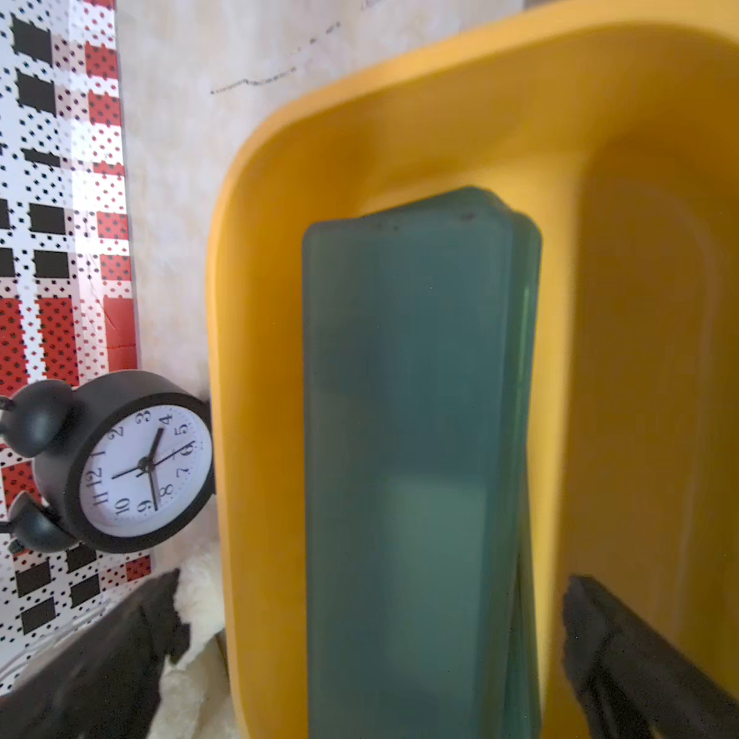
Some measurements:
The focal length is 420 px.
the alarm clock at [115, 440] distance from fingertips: 17.7 centimetres.
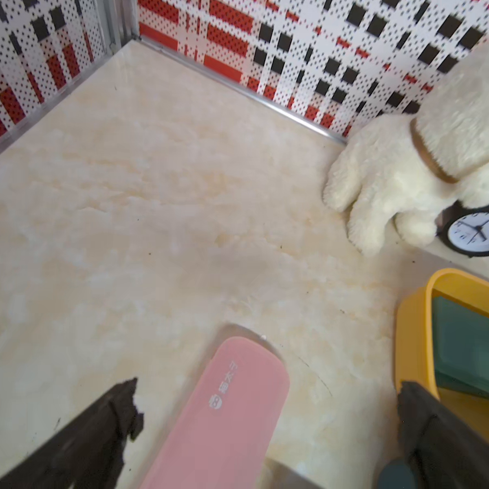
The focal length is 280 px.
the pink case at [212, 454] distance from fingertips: 17.8 centimetres.
